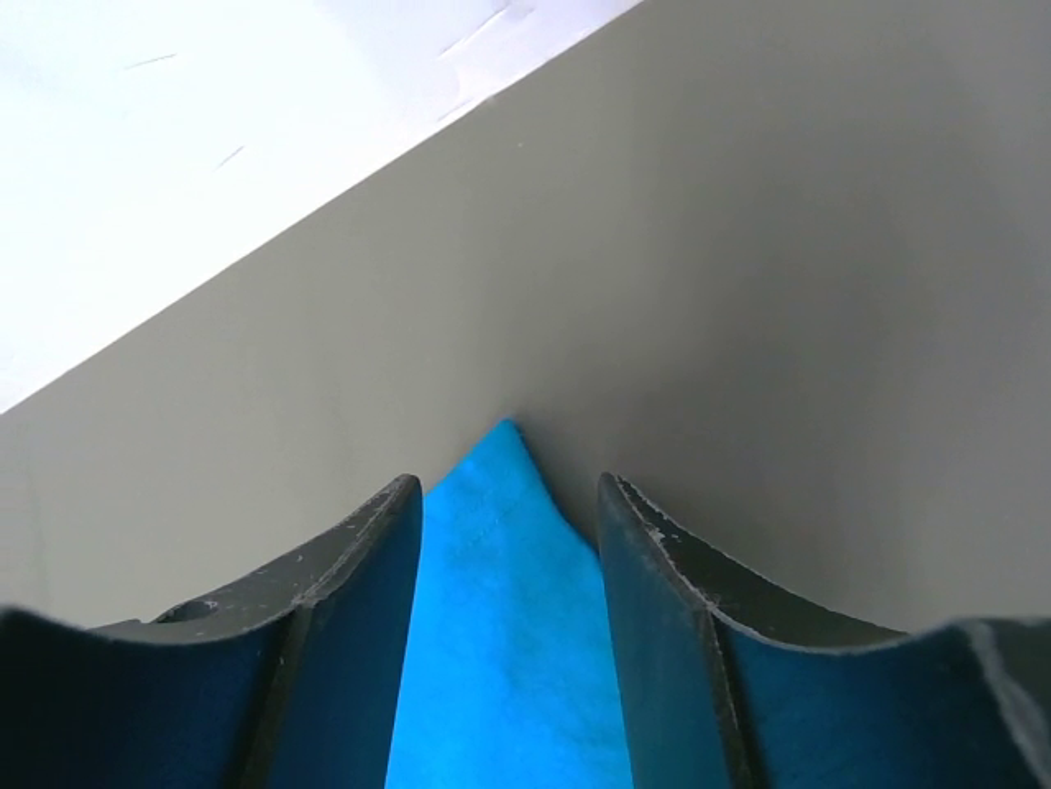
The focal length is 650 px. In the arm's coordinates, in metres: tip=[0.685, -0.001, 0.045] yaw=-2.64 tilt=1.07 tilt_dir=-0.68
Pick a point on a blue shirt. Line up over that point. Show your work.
Blue shirt: pixel (509, 658)
Spot straight below the gripper: (537, 485)
Gap right in the picture ≈ -0.011 m
Gap up in the picture ≈ -0.044 m
Picture right, in the arm's axes = (cos(yaw), sin(yaw)) = (cos(-2.64), sin(-2.64)) = (-0.877, -0.481)
Picture up, in the arm's axes = (-sin(yaw), cos(yaw)) = (0.481, -0.877)
Move = gap right × picture right + gap up × picture up = -0.011 × (-0.877, -0.481) + (-0.044) × (0.481, -0.877) = (-0.012, 0.044) m
Target = tip + move = (0.685, -0.001) + (-0.012, 0.044) = (0.673, 0.043) m
Length of the move = √((-0.012)² + 0.044²) = 0.046 m
Lined up to begin with (within 0.02 m)? 0.046 ≥ 0.02, so no
